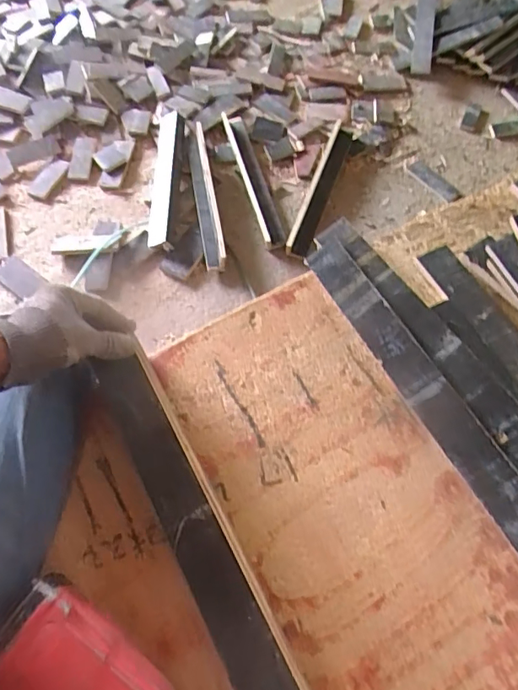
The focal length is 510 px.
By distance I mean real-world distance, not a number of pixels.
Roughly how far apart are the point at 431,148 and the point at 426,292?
4.349 feet

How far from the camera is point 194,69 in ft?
6.36

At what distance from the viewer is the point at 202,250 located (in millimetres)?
1484

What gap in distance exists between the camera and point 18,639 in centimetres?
40.1

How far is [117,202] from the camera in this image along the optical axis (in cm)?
161.5

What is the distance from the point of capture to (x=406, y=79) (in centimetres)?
190.9

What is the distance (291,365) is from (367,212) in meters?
1.13

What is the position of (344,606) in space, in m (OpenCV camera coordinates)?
(0.080, 0.245, 0.479)

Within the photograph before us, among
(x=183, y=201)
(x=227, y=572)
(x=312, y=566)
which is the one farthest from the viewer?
(x=183, y=201)

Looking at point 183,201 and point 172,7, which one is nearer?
point 183,201

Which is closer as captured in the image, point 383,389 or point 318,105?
point 383,389

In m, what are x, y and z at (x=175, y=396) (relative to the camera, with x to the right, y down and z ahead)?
(-0.095, 0.058, 0.583)

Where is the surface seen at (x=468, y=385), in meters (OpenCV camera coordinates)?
(0.229, 0.045, 0.558)

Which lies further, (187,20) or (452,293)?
(187,20)

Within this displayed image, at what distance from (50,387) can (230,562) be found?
25.4cm

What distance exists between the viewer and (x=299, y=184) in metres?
1.66

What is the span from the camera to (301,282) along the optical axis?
650mm

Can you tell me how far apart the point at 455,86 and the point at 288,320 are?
171.7cm

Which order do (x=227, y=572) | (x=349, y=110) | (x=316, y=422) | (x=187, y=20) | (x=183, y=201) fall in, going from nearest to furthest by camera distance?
(x=227, y=572) < (x=316, y=422) < (x=183, y=201) < (x=349, y=110) < (x=187, y=20)

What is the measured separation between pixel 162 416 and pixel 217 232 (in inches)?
40.98

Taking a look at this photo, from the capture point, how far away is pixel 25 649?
39.9 centimetres

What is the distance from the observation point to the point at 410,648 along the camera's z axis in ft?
1.52

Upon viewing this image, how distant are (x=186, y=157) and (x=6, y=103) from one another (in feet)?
2.13
